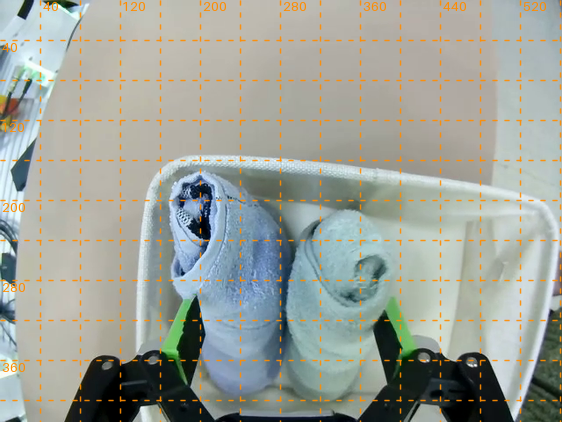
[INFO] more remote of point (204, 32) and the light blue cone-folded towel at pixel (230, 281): point (204, 32)
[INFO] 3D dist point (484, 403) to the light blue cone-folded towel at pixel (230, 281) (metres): 0.133
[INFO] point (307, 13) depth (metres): 0.326
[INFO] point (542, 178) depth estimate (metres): 1.098
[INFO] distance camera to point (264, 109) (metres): 0.328
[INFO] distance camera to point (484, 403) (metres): 0.067
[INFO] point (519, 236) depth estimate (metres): 0.201
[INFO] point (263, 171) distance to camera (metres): 0.189
